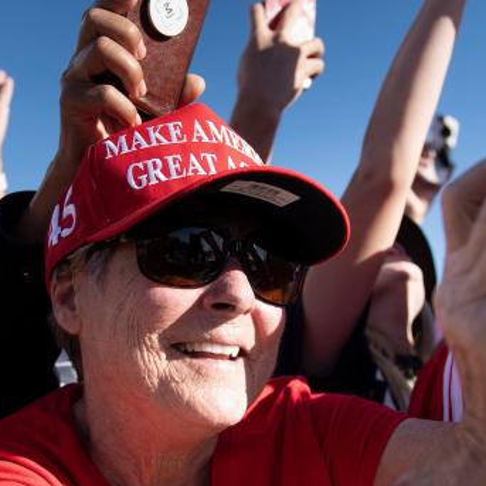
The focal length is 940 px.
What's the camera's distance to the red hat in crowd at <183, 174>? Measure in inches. About 25.2in from the camera.
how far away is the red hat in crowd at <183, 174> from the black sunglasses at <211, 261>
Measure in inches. My estimate is 2.5in.
